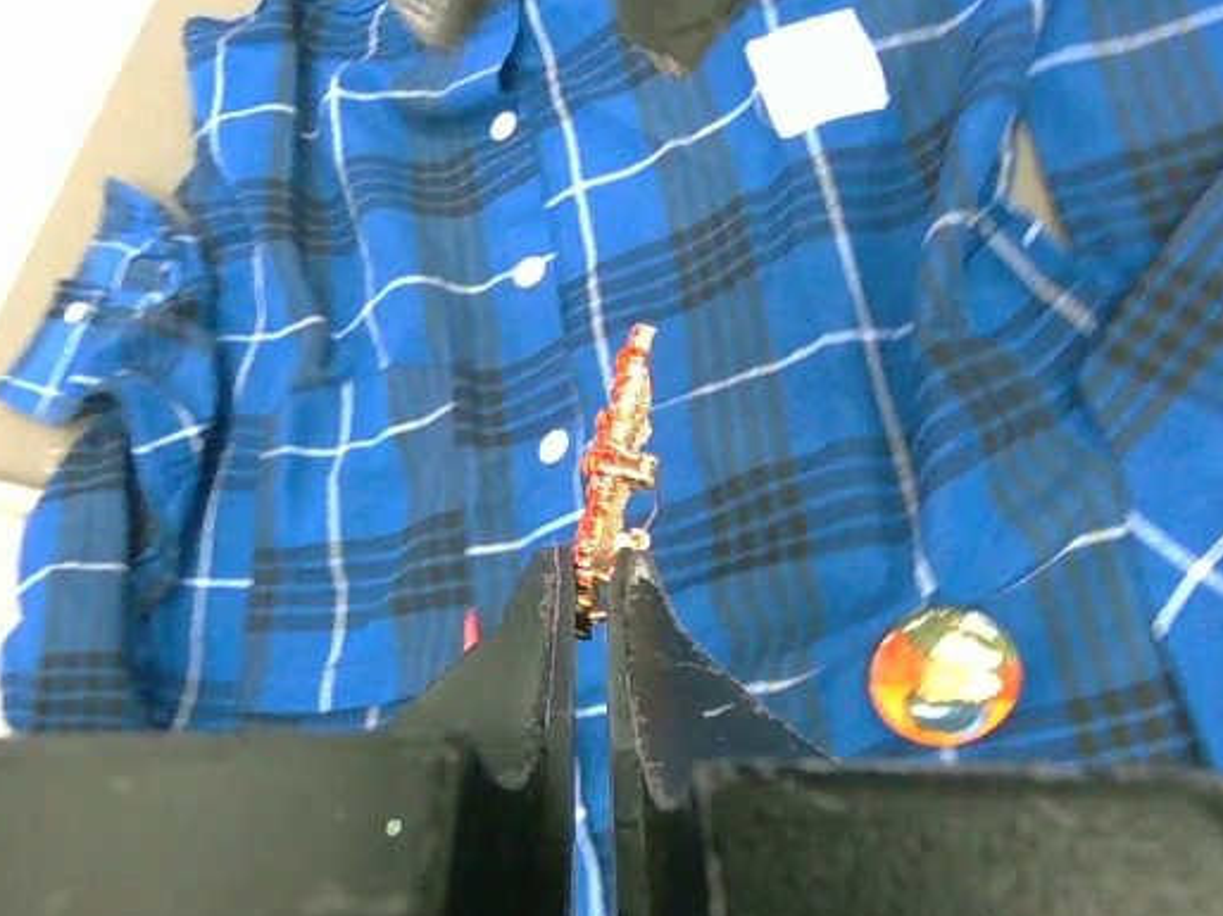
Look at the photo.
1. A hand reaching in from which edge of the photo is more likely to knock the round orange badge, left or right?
right
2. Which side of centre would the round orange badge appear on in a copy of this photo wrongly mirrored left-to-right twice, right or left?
right
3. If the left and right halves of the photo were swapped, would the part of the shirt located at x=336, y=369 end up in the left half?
no
